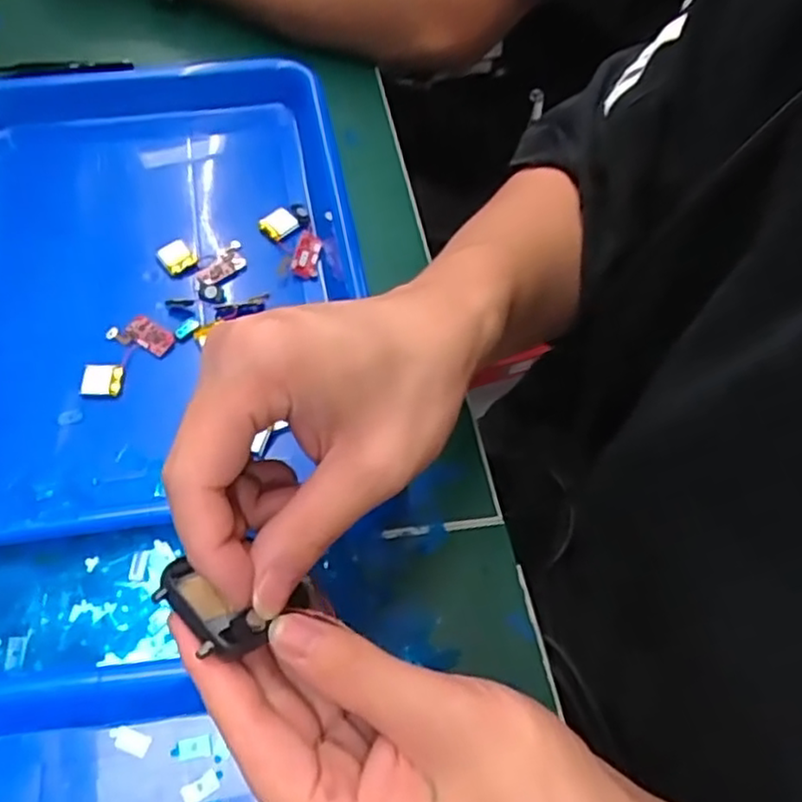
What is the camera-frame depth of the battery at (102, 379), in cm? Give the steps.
Opposite edges: (81, 381), (123, 381)
True size across the view ≈ 2.3 cm
Size in pixels = 123 - 81 = 42 px
Focal length ≈ 680 px
Depth = focal length * true size / size in pixels = 680 * 2.3 / 42 = 37.2 cm
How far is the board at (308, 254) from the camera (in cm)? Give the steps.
Opposite edges: (310, 230), (302, 279)
True size across the view ≈ 3.1 cm
Size in pixels = sqrt((310 - 302)^2 + (279 - 230)^2) = 50 px
Depth = focal length * true size / size in pixels = 680 * 3.1 / 50 = 42.2 cm
